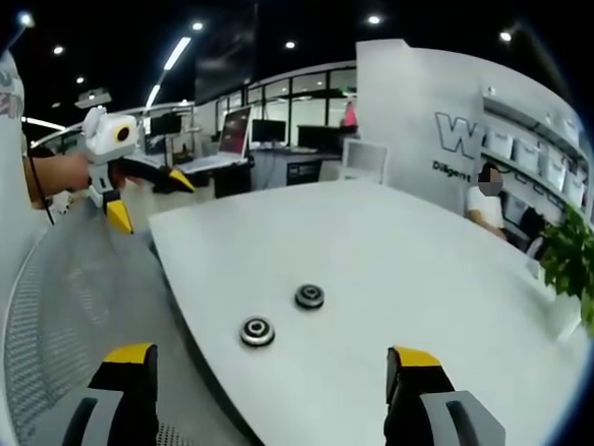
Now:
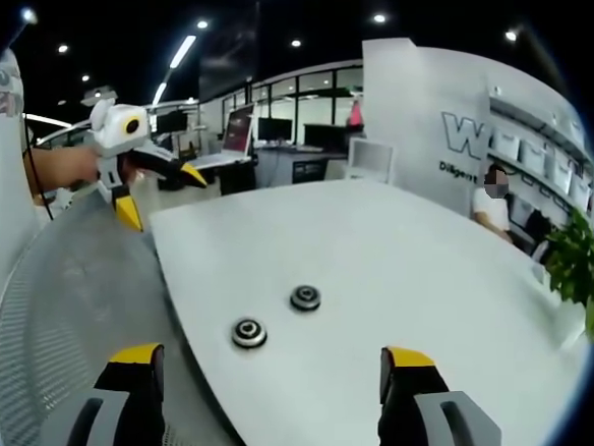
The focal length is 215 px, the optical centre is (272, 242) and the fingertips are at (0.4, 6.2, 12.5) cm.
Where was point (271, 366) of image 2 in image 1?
[279, 365]
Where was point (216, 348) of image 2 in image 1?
[225, 347]
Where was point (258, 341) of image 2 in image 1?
[266, 340]
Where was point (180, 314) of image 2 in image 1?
[185, 314]
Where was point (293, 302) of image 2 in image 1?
[298, 301]
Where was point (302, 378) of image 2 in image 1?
[311, 375]
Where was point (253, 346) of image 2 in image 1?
[262, 345]
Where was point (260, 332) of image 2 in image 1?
[268, 331]
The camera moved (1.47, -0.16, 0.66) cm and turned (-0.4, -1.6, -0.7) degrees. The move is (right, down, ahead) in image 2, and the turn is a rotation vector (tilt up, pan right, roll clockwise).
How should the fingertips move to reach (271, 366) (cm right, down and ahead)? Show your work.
Same point in image 1: (279, 365)
Lens distortion: too large to triangulate
Depth ≈ 21.5 cm
Right of the camera ≈ -0.1 cm
Down from the camera ≈ 13.9 cm
From the fingertips = (right, down, depth) - fingertips = (-0.1, 13.9, 21.5) - (0.4, 6.2, 12.5) = (-0.5, 7.7, 9.0) cm
If I closed now, would that point be between the fingertips? no
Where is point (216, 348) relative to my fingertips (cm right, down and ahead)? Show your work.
Same point in image 1: (225, 347)
Lens distortion: too large to triangulate
Depth ≈ 23.2 cm
Right of the camera ≈ -6.8 cm
Down from the camera ≈ 12.8 cm
From the fingertips = (right, down, depth) - fingertips = (-6.8, 12.8, 23.2) - (0.4, 6.2, 12.5) = (-7.2, 6.6, 10.7) cm
If I closed now, would that point be between the fingertips? no
